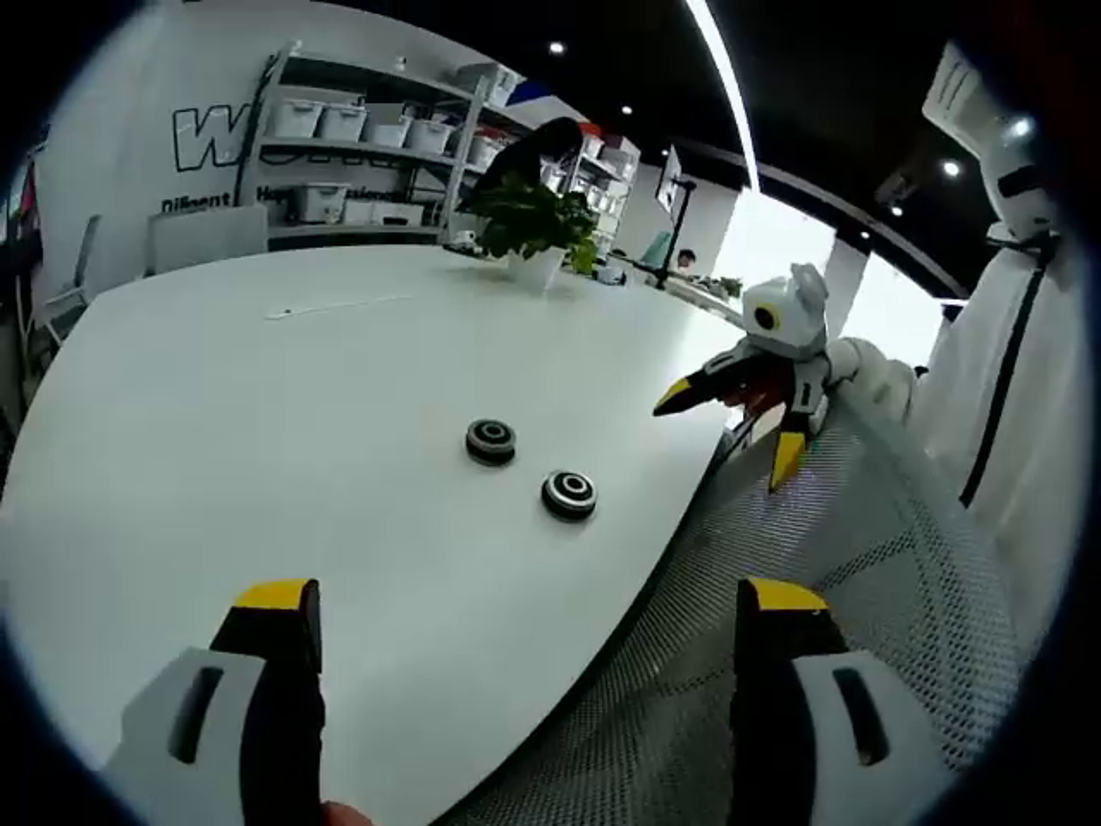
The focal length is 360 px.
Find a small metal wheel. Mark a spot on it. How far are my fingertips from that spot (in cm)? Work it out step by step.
Where the fingertips would meet: pixel (552, 590), depth ~ 11.6 cm
Small metal wheel: pixel (568, 491), depth ~ 27.4 cm
Forward = object depth - fingertip depth = 27.4 - 11.6 = 15.8 cm
Right of the fingertips ~ 1.6 cm
Down from the fingertips ~ -0.4 cm
Distance = sqrt(forward**2 + right**2 + down**2) = sqrt(15.8**2 + 1.6**2 + (-0.4)**2) = 15.9 cm
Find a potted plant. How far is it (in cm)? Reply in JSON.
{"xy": [534, 228], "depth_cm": 80.4}
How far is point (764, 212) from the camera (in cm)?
394.6
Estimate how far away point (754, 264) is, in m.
4.263
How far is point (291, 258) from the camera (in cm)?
64.1
